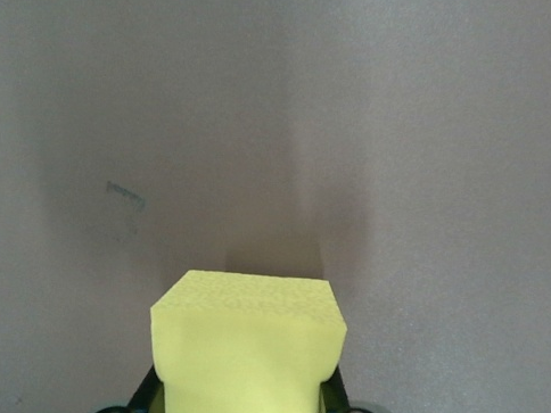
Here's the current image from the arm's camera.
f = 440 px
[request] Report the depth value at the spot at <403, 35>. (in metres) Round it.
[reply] approx. 0.19 metres
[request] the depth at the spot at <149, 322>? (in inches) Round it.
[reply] approx. 8 inches
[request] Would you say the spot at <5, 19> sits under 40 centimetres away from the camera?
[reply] yes
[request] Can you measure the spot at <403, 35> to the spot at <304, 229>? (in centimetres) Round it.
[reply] approx. 9 centimetres
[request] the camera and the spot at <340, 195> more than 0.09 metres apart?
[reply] yes
